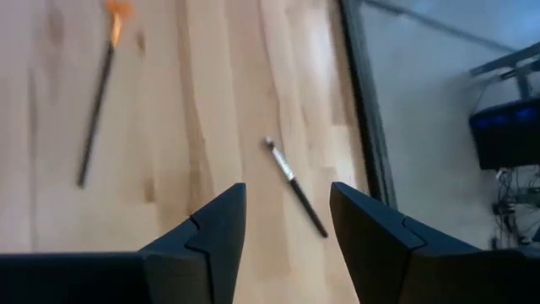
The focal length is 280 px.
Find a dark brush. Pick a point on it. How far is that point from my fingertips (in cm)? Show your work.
Where the fingertips would meet: at (294, 196), depth ≈ 10.9 cm
Dark brush: at (294, 187), depth ≈ 31.6 cm
Ahead = object depth - fingertip depth = 31.6 - 10.9 = 20.7 cm
Right of the fingertips ≈ 2.0 cm
Down from the fingertips ≈ 2.5 cm
Total distance = √(ahead² + right² + down²) = √(20.7² + 2.0² + 2.5²) = 20.9 cm
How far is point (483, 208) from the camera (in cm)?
210.9
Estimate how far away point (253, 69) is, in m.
0.321
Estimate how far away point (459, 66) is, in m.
2.352
